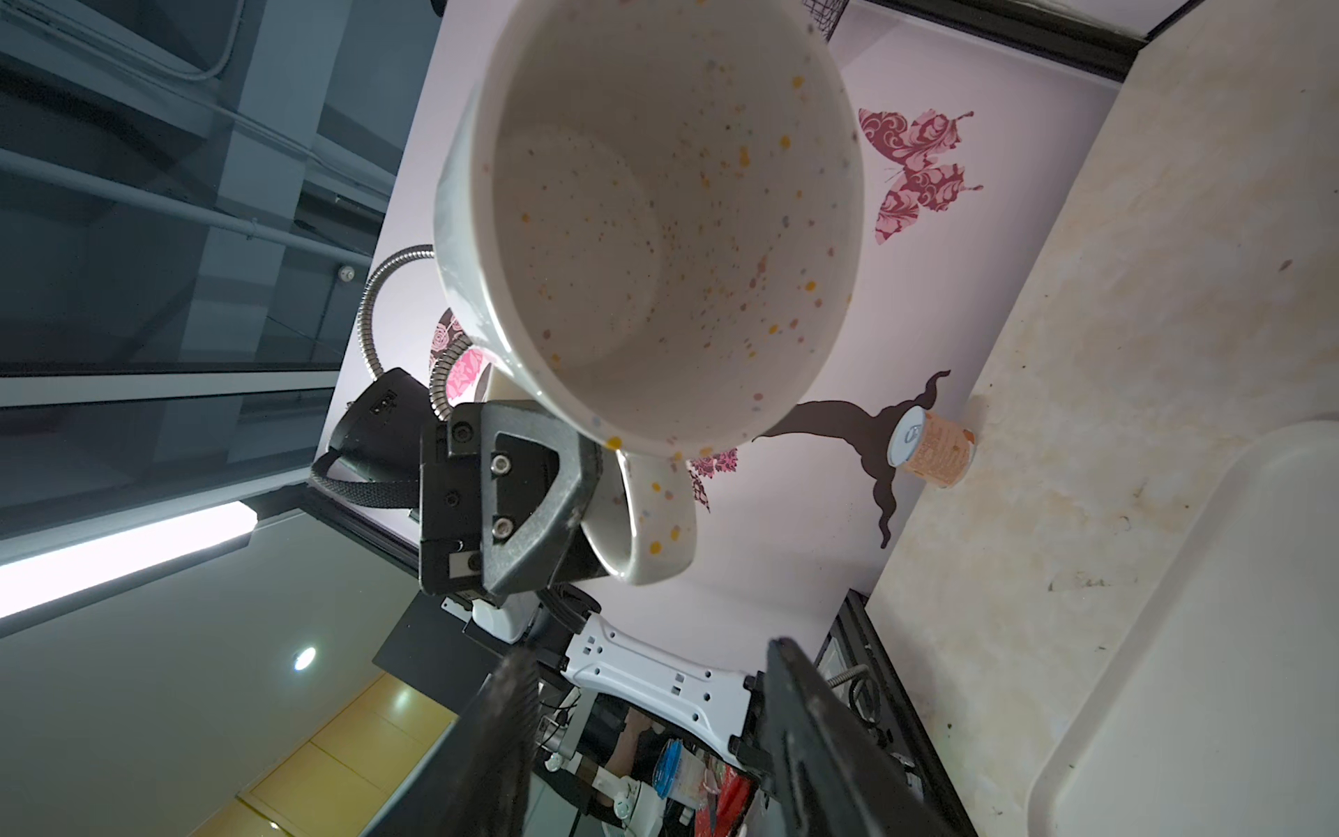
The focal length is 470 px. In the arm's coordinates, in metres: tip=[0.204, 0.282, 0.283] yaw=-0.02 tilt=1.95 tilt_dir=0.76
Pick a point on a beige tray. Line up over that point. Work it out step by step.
Beige tray: pixel (1201, 739)
Going straight down, the gripper lands: below the image
Gap right in the image ≈ 0.093 m
Gap up in the image ≈ 0.166 m
Image right, in the arm's axes = (cos(yaw), sin(yaw)) = (cos(-0.02), sin(-0.02)) = (1.000, -0.020)
Image up, in the arm's axes = (-sin(yaw), cos(yaw)) = (0.020, 1.000)
Move = gap right * image right + gap up * image up = 0.093 * (1.000, -0.020) + 0.166 * (0.020, 1.000) = (0.096, 0.164) m
Goal = tip + move = (0.204, 0.282) + (0.096, 0.164) = (0.300, 0.446) m
Length of the move = sqrt(0.096^2 + 0.164^2) = 0.190 m
Lined up to begin with (within 0.02 m)? 0.190 >= 0.02, so no
